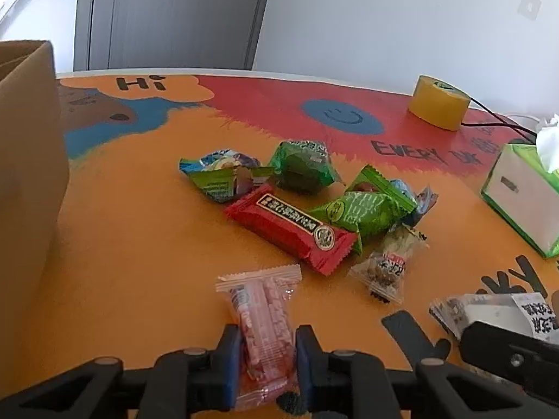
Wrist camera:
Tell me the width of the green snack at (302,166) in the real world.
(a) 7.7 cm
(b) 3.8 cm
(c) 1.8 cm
b
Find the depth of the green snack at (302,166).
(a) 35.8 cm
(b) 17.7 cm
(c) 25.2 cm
c
